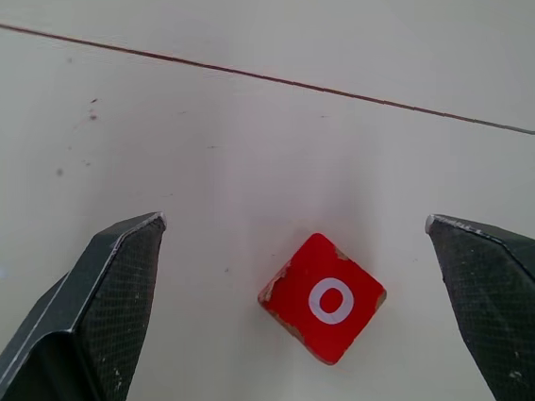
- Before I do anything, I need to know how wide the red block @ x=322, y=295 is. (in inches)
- 1.2 in, roughly.
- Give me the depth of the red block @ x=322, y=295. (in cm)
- It's roughly 12.1 cm from the lens.
